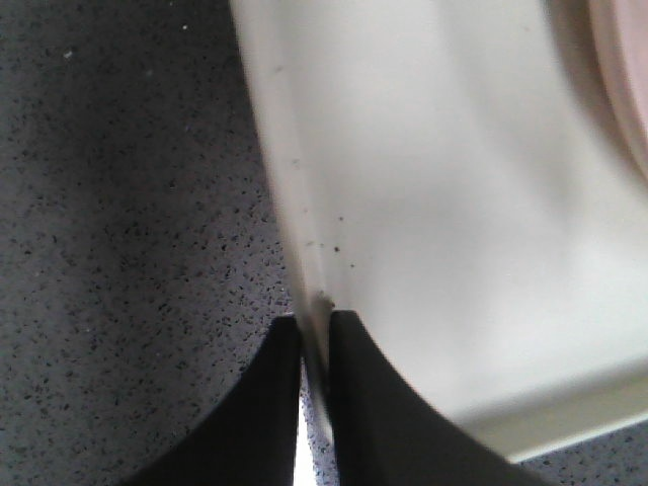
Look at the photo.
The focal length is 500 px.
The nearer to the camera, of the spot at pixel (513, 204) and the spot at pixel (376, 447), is the spot at pixel (376, 447).
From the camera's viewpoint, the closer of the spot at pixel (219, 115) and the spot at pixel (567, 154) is the spot at pixel (567, 154).
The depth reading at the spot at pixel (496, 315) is 13 cm.
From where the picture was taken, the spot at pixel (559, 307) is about 14 cm away.
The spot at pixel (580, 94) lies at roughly 15 cm from the camera.
